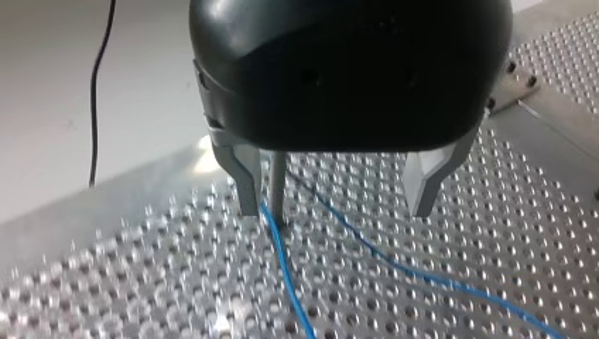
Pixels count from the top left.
Prompt: Who's farther from the camera here, the spot at pixel (500, 86) or the spot at pixel (421, 228)?
Response: spot at pixel (500, 86)

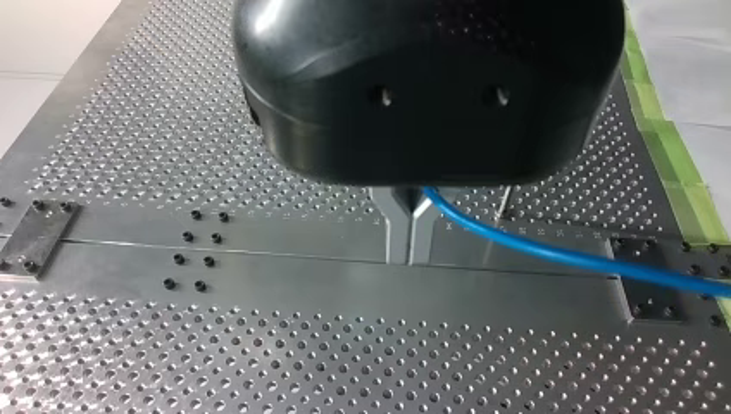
Prompt: Who's farther from the camera here, the spot at pixel (181, 209) or the spot at pixel (545, 342)?
Response: spot at pixel (181, 209)

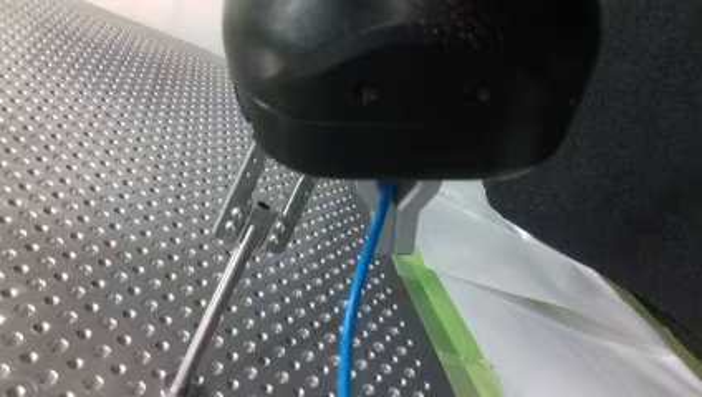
Prompt: Who's farther from the camera here, the spot at pixel (163, 260) or the spot at pixel (423, 100)?
Response: spot at pixel (163, 260)

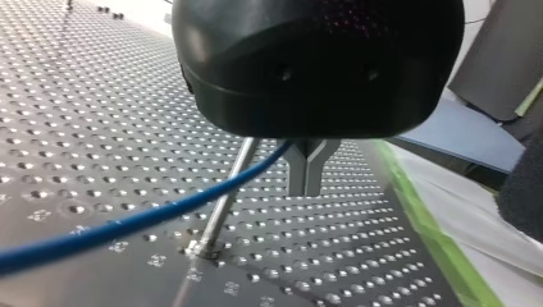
Prompt: Who's farther from the camera here, the spot at pixel (245, 218) or the spot at pixel (405, 174)?
Response: spot at pixel (405, 174)

